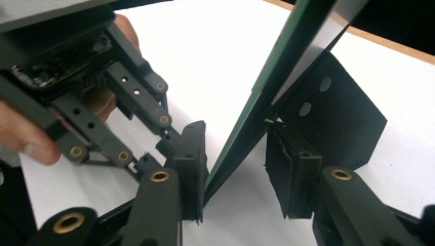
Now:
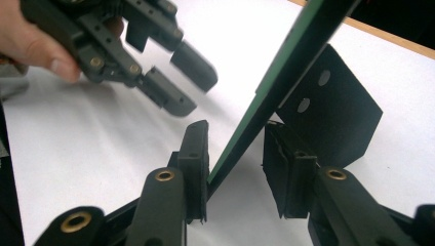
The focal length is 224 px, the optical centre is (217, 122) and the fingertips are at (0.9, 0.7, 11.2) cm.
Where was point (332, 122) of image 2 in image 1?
[334, 125]
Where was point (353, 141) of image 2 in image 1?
[357, 148]
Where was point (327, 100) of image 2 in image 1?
[329, 106]
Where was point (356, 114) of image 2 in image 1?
[359, 120]
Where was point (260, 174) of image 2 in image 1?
[262, 177]
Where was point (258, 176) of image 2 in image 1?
[260, 179]
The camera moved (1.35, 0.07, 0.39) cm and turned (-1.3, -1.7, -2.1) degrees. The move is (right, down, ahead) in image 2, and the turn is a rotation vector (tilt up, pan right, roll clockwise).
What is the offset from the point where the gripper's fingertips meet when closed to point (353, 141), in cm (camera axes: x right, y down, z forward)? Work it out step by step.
In image 1: (357, 148)
Lens distortion: small, but the parallax is too slight for a reliable depth
Depth: about 18.5 cm
Right of the camera: about 11.4 cm
Down from the camera: about 1.6 cm
From the fingertips = (right, down, depth) - fingertips = (11.4, 1.6, 18.5) - (0.9, 0.7, 11.2) = (10.5, 0.9, 7.3) cm
Is that point where the fingertips would close? no
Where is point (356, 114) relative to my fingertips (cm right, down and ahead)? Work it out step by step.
In image 1: (359, 120)
Lens distortion: small
Corrected for the turn = (359, 120) rotated by (1.3, 1.7, 2.1) degrees = (369, 120)
Shift in x = 369 - 356 = 13 px
Pixels from centre = 369 - 217 = 152 px
Depth = (focal length * move right - pixels from centre * move ahead) / shift = (224 * 1.35 - 152 * 0.39) / 13 = (302.4 - 59.28) / 13 = 243.12 / 13 = 18.7 cm
Right of the camera: about 11.8 cm
Down from the camera: about -0.7 cm
From the fingertips = (right, down, depth) - fingertips = (11.8, -0.7, 18.7) - (0.9, 0.7, 11.2) = (10.9, -1.4, 7.5) cm
Is that point where the fingertips would close? no
